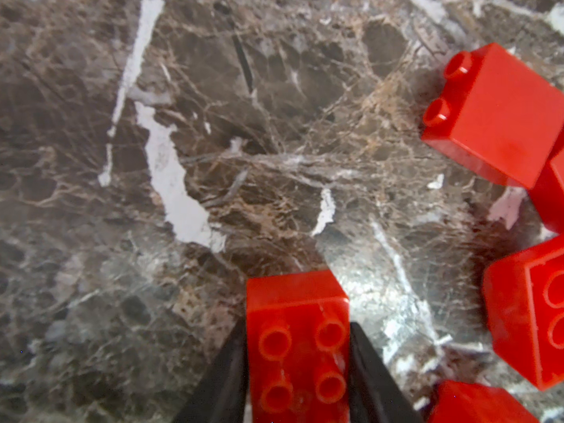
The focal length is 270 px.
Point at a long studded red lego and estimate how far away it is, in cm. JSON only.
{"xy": [493, 120], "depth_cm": 8.7}
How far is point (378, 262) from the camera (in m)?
0.10
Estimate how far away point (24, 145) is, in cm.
7.8
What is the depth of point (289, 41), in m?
0.09
